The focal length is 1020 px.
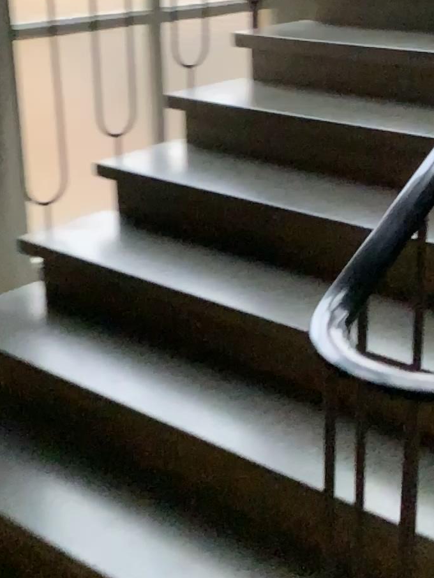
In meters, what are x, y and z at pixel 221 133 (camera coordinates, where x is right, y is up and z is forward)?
(0.01, 0.48, 3.11)

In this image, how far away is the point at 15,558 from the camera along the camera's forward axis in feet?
7.19

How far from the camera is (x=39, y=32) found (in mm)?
3309

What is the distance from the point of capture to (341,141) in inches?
111

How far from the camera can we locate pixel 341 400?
1445 millimetres

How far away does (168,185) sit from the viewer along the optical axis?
2.91 meters

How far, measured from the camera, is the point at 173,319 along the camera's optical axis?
2.62m

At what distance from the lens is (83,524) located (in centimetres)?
216

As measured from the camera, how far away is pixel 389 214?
1238 mm

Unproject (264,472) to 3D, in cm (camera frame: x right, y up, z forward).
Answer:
(9, -36, 205)

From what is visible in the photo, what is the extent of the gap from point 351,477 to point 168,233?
123cm

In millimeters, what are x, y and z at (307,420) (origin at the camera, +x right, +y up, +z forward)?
(195, -281, 2216)

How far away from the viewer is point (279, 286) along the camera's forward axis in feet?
8.28
